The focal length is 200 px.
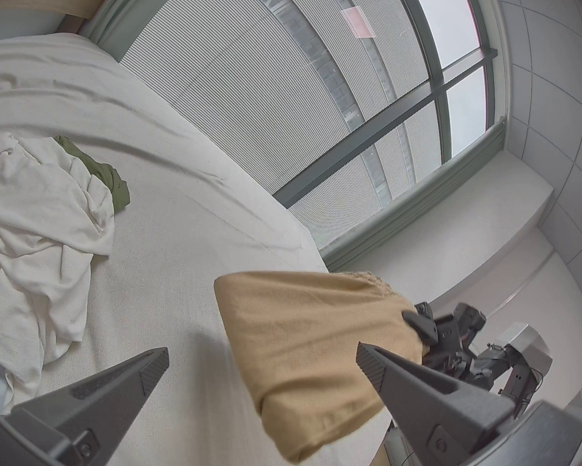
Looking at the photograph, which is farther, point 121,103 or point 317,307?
point 121,103

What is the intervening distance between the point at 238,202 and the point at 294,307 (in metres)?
0.586

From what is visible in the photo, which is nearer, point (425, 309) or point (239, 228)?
point (425, 309)

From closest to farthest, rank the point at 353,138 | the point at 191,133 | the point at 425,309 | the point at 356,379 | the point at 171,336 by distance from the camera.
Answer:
the point at 356,379 → the point at 171,336 → the point at 425,309 → the point at 191,133 → the point at 353,138

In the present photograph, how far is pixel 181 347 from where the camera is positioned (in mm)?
225

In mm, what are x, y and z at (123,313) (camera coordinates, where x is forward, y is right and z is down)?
(179, -201, 97)

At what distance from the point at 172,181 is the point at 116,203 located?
0.695 ft

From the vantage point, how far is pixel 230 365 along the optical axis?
274 mm

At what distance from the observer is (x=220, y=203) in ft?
1.929

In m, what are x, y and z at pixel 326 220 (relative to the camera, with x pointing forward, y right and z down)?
(1.749, 0.310, -0.112)

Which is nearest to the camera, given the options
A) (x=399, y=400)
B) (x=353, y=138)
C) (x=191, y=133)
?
(x=399, y=400)

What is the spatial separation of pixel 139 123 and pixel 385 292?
2.290 ft

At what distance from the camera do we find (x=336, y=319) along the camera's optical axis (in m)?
0.182

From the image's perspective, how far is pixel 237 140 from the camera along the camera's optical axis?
1153mm

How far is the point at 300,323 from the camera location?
6.95 inches

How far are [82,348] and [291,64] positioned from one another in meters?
1.390

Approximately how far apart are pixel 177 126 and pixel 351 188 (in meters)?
1.309

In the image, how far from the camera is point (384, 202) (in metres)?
1.813

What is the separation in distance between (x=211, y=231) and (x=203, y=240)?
0.167 feet

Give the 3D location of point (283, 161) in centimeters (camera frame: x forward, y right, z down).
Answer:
(138.4, -4.6, -50.4)

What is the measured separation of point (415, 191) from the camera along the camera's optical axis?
1730mm

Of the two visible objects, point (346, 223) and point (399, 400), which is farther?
point (346, 223)

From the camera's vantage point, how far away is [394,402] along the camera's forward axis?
0.188ft
